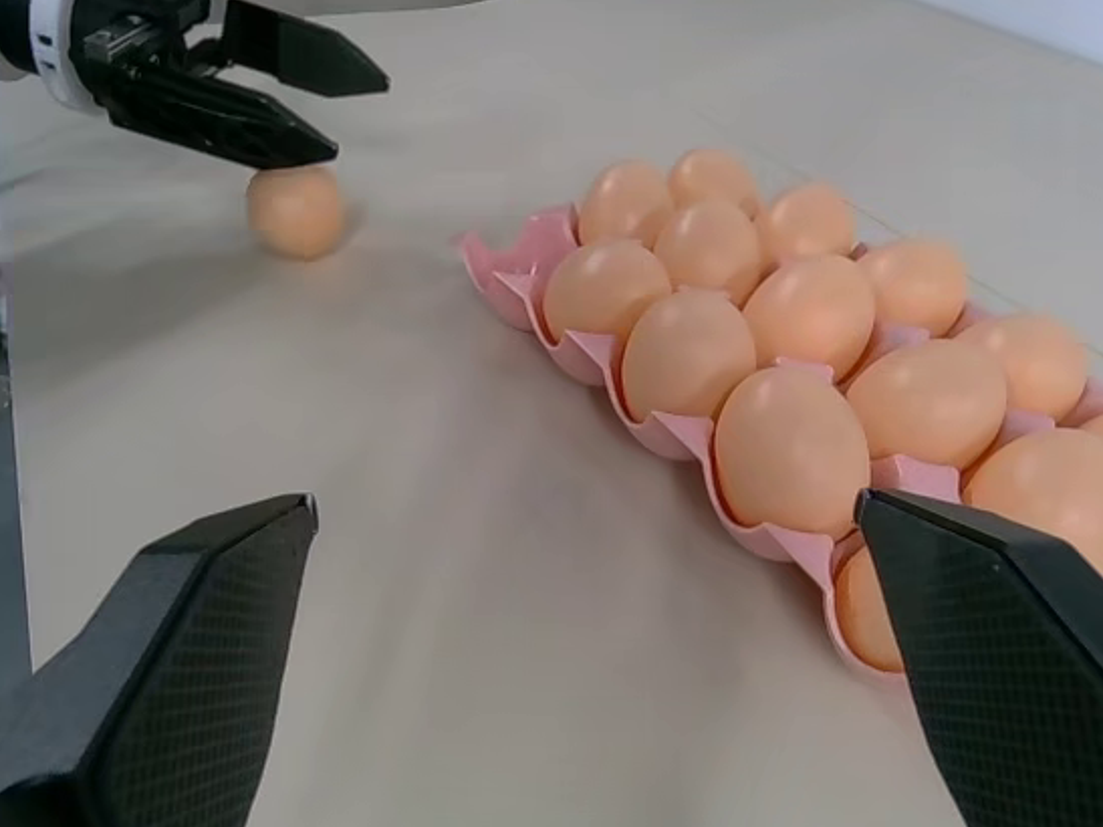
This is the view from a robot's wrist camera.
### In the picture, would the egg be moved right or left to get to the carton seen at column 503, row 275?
right

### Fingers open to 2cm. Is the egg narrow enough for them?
no

